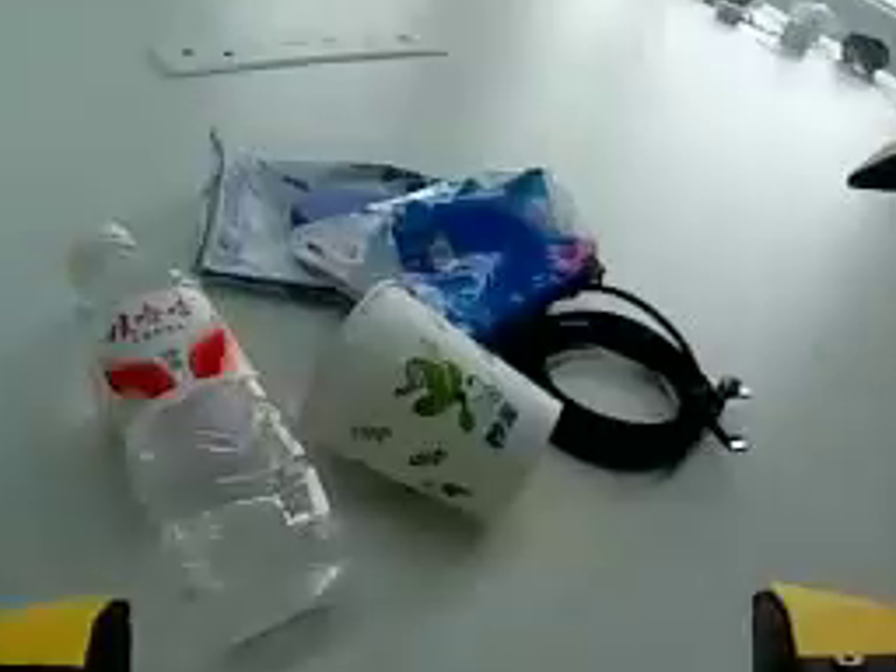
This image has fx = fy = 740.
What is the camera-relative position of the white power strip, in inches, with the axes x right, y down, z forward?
(-7.5, -7.1, 21.8)
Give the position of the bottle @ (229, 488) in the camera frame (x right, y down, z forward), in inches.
(-2.6, 2.5, 8.3)
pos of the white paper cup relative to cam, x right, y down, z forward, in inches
(-0.5, 1.6, 9.8)
